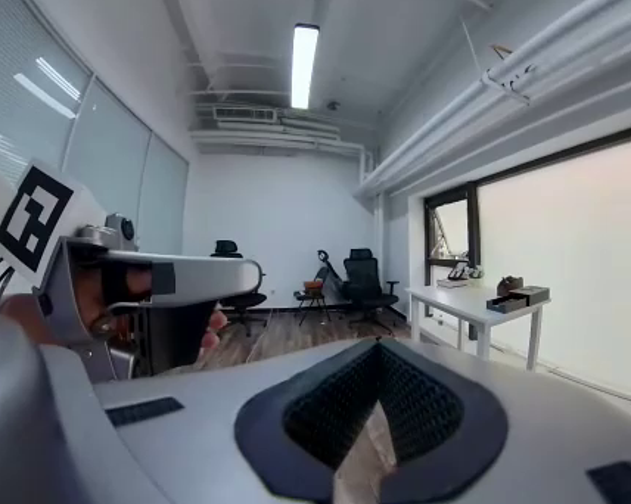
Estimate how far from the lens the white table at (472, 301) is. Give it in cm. 112.8 centimetres
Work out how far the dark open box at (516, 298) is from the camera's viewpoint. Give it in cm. 90.6 centimetres
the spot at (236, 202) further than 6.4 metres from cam no
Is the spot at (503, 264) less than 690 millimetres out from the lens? no
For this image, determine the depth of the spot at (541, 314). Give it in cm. 89.3 centimetres
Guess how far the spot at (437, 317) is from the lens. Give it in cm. 235.3 centimetres
